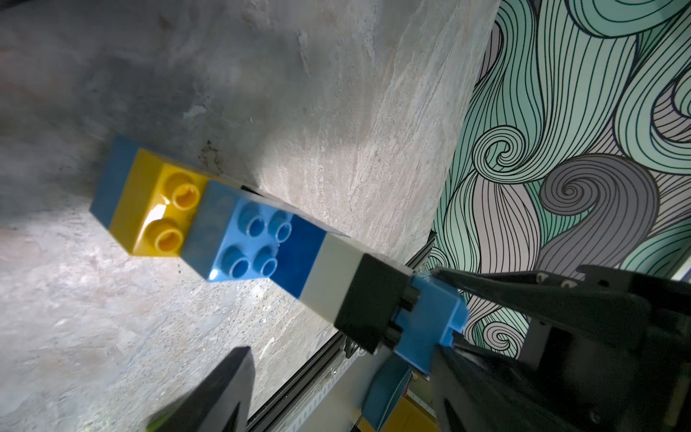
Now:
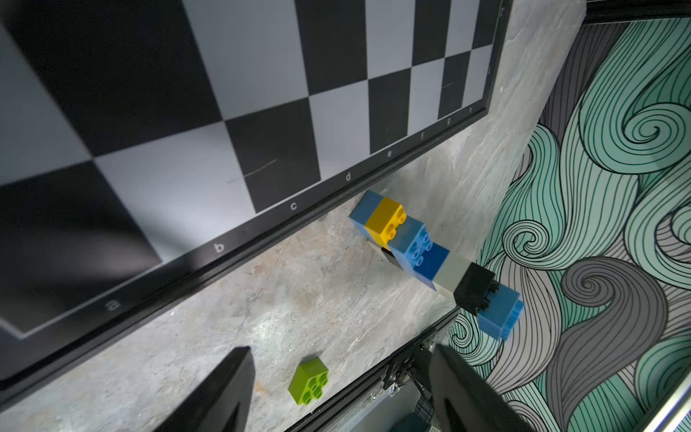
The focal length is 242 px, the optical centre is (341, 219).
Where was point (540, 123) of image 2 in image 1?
out of view
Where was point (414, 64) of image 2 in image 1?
out of view
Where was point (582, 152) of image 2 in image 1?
[566, 16]
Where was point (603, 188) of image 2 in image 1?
[590, 64]
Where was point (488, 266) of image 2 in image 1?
[459, 191]
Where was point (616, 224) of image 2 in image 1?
[605, 109]
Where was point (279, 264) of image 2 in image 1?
out of view
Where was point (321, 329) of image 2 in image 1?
[170, 369]
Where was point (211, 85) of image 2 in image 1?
out of view
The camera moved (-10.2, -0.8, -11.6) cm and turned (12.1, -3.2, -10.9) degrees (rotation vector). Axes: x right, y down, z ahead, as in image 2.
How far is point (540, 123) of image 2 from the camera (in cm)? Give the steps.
Match in image 1: out of view, so can't triangulate
Depth by eye ≈ 62.8 cm
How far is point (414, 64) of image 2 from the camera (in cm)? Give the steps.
Match in image 1: out of view, so can't triangulate
Depth by eye ≈ 15.0 cm
